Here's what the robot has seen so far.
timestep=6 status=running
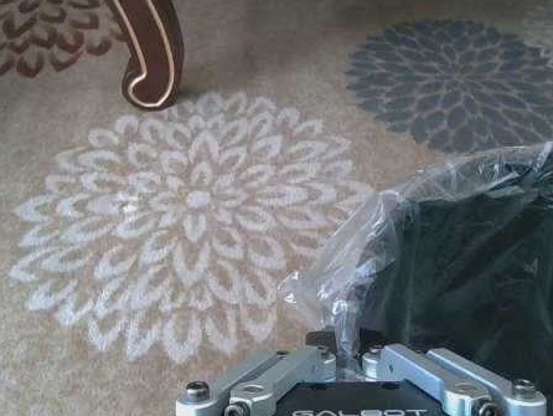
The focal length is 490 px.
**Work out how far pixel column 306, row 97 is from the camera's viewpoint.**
78.0 centimetres

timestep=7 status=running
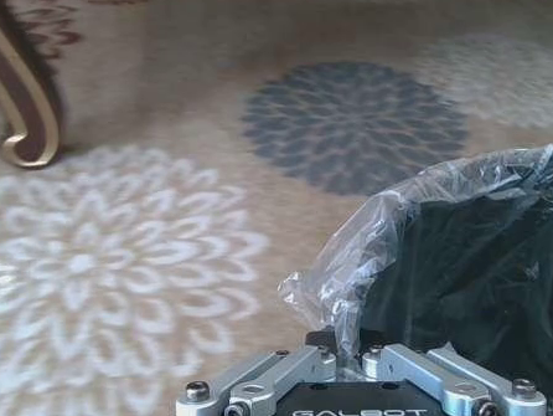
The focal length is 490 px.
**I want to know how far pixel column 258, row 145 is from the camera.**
77.7 centimetres

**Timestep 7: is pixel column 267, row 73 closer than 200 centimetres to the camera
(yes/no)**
Yes

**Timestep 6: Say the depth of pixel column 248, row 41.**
89.1 centimetres

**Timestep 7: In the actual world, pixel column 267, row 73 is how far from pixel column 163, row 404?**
62.4 centimetres

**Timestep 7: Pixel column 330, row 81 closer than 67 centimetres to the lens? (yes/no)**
No

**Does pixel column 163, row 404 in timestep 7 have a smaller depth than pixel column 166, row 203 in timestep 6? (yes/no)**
Yes

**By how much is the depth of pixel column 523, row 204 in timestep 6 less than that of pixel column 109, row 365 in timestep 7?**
30.7 centimetres

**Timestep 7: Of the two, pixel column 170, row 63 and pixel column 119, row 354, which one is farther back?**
Pixel column 170, row 63

